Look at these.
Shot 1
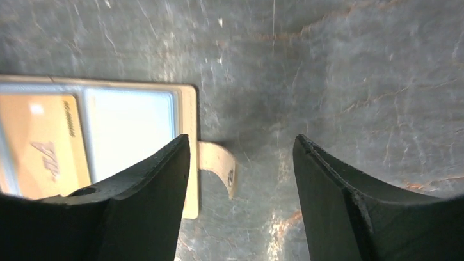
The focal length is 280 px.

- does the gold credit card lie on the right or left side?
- left
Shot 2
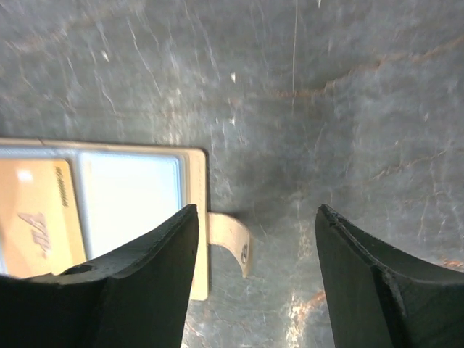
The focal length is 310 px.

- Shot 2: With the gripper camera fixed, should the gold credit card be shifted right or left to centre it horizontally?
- right
